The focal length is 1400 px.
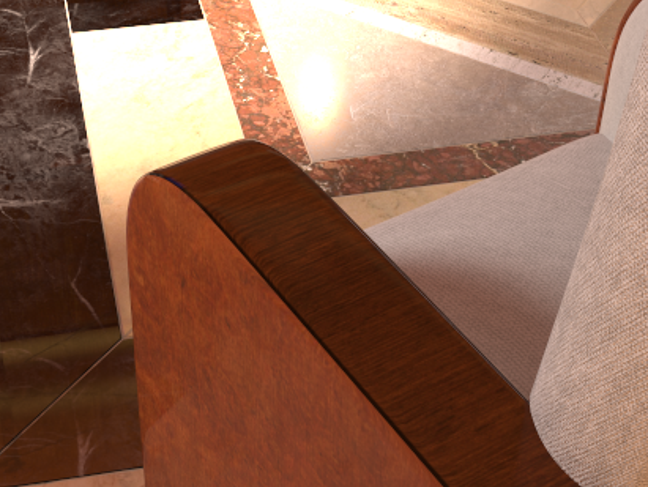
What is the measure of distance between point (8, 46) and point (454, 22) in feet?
2.63

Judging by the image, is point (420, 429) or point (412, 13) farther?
point (412, 13)

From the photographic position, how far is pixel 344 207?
2110 mm

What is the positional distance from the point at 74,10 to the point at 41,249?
68cm

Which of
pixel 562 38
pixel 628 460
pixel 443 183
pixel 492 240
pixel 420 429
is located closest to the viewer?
pixel 628 460

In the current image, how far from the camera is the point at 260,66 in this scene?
2.40 metres

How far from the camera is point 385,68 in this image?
241 centimetres

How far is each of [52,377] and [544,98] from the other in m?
0.99

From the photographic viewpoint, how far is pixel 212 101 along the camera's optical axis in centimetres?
232

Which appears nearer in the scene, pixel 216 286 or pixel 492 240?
pixel 216 286

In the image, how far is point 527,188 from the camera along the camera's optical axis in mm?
1545

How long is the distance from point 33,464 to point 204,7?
111 cm

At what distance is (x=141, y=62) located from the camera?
2.40 m

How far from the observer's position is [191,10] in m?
2.54

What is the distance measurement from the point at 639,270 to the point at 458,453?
219 mm

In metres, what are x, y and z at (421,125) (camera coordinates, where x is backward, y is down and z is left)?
(-2.28, -0.19, -0.16)

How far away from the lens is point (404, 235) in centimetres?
148

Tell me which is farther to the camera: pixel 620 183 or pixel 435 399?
pixel 435 399

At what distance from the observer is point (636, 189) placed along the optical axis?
0.81m

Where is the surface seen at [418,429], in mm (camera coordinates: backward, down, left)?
(-993, 131, -66)

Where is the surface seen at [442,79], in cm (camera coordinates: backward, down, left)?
(-239, -28, -20)

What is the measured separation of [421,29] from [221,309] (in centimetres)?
142

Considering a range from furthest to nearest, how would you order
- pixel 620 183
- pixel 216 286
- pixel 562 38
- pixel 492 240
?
pixel 562 38
pixel 492 240
pixel 216 286
pixel 620 183
